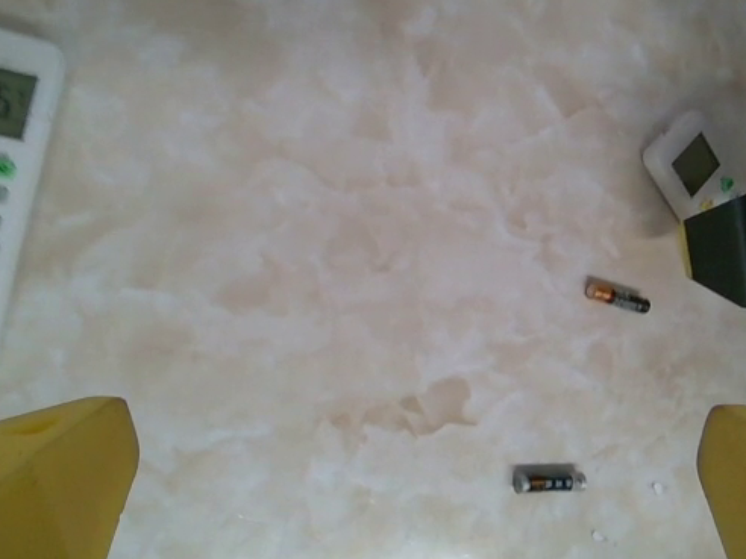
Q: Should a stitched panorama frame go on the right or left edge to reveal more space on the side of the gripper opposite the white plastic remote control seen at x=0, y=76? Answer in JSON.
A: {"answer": "right"}
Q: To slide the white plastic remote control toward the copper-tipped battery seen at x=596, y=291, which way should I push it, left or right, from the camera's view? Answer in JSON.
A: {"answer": "right"}
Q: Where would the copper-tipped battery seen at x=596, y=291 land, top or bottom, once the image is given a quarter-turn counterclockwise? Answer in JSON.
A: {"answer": "top"}
